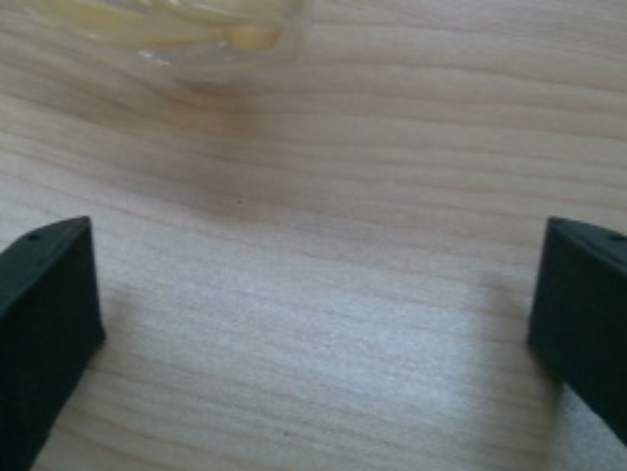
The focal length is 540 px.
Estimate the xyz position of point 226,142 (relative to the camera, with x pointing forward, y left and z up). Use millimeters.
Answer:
(121, 20, 21)

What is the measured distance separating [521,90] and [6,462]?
0.422 ft

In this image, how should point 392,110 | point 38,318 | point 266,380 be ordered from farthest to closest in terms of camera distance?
point 392,110, point 266,380, point 38,318

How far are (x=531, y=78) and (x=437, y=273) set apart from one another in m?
0.060

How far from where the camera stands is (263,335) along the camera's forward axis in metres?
0.103

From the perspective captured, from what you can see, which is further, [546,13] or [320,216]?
[546,13]

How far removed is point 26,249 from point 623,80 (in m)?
0.139

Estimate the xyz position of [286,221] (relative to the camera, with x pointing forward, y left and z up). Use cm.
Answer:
(11.4, 0.6, 0.3)

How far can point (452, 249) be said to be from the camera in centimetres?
11.4

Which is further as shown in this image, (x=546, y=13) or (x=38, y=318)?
(x=546, y=13)

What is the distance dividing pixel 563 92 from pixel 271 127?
0.235 ft

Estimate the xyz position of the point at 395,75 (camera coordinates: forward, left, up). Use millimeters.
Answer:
(133, -20, 39)

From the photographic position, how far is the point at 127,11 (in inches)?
4.94

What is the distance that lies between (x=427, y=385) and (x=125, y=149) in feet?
0.264

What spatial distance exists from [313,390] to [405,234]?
0.123ft

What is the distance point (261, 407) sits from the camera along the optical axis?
0.320ft

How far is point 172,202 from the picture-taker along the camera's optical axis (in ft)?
0.373

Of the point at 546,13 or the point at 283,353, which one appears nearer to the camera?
the point at 283,353

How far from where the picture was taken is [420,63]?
135mm

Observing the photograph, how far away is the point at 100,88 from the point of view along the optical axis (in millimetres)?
125

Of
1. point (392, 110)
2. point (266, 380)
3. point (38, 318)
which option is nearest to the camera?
point (38, 318)

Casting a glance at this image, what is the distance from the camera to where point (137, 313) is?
103 millimetres

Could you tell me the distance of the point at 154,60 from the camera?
130 millimetres
